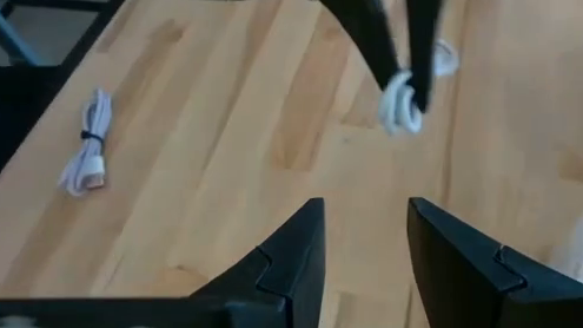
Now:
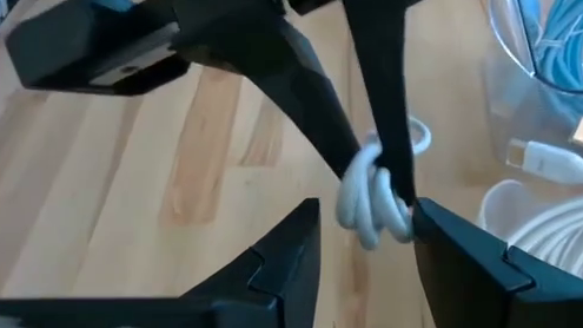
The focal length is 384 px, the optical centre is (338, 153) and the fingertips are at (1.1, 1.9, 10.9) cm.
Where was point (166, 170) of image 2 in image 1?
[274, 118]
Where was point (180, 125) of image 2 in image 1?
[291, 78]
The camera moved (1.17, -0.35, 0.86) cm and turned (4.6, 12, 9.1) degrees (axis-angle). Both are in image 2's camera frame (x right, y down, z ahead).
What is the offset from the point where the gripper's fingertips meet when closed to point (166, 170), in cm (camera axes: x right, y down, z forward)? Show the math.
Same point in image 1: (274, 118)
Lens distortion: small
Without the rotation = (274, 118) rotated by (-4.6, -12, -9.1) degrees = (185, 166)
Disparity in x = 185 − 166 = 19 px
Pixels from centre = 185 − 338 = -153 px
Depth = (focal length × move right − pixels from centre × move ahead) / disparity = (384 × 1.17 − (-153) × 0.86) / 19 = (449.28 − (-131.58)) / 19 = 580.86 / 19 = 30.6 cm
Right of the camera = (x − centre x) × depth / focal length = (166 − 338) × 30.6 / 384 = -13.7 cm
Down from the camera = (y − centre y) × depth / focal length = (170 − 153) × 30.6 / 384 = 1.4 cm
Offset = (right, down, depth) − fingertips = (-13.7, 1.4, 30.6) − (1.1, 1.9, 10.9) = (-14.8, -0.5, 19.7) cm
Between the fingers? no
